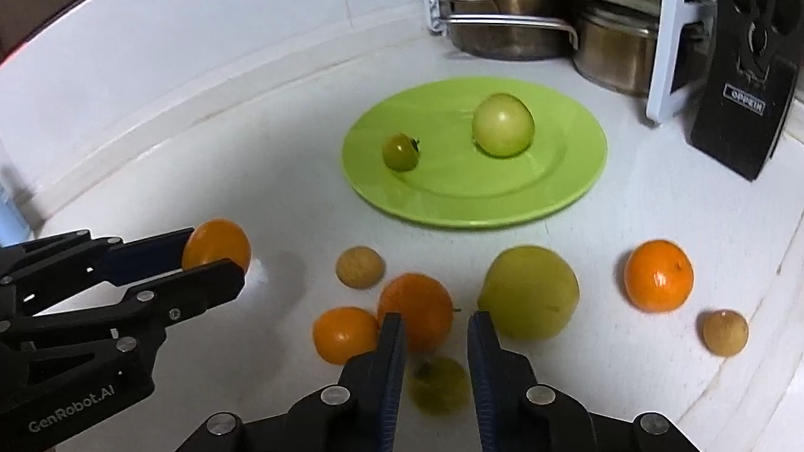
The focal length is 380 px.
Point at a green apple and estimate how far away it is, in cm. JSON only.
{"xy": [503, 132], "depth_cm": 28.0}
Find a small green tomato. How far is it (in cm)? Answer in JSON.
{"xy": [401, 151], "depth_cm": 28.9}
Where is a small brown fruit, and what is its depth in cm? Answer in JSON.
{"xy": [725, 331], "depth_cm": 15.3}
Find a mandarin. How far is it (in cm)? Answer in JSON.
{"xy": [660, 276], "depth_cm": 17.4}
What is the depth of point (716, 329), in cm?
15.9
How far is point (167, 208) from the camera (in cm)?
31.6
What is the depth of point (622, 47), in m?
0.346
